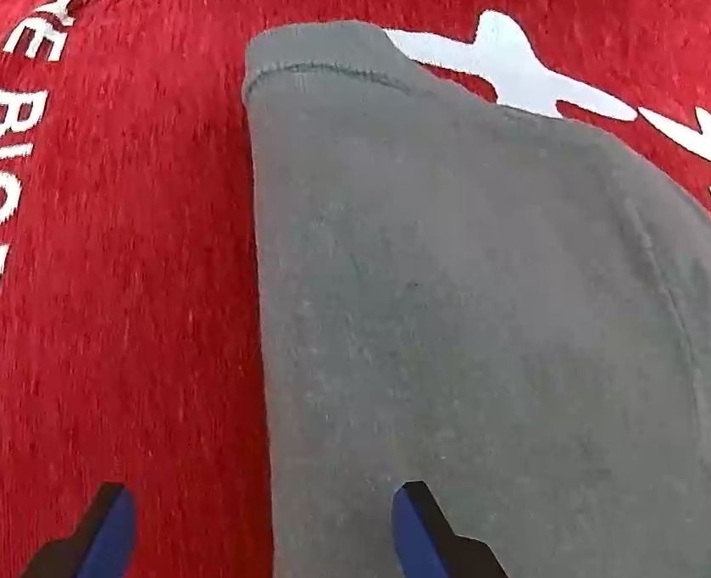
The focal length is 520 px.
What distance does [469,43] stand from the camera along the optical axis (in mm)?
274

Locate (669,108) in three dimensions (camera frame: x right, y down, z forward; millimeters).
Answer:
(232, -136, 317)

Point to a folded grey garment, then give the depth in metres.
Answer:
(497,330), 0.158 metres

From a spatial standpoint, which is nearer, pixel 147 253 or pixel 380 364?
pixel 380 364

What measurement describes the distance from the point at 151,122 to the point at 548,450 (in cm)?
20.6

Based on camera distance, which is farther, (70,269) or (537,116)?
(537,116)

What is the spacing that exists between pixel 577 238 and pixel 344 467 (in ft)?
0.39

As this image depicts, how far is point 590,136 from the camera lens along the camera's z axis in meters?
0.22

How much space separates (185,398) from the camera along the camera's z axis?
6.95 inches

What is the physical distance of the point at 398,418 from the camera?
143mm

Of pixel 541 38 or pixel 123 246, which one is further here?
pixel 541 38

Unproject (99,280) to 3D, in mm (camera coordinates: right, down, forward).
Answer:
(-97, -5, 184)

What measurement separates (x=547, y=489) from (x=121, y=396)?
0.15 m

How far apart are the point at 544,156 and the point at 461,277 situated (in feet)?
0.25

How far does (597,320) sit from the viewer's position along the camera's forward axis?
170 millimetres

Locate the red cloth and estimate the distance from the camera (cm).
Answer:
[90, 33], 23.1 cm

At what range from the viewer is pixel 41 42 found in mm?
217

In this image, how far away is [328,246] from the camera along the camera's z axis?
0.16m

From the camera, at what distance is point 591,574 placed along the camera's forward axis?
0.448 ft
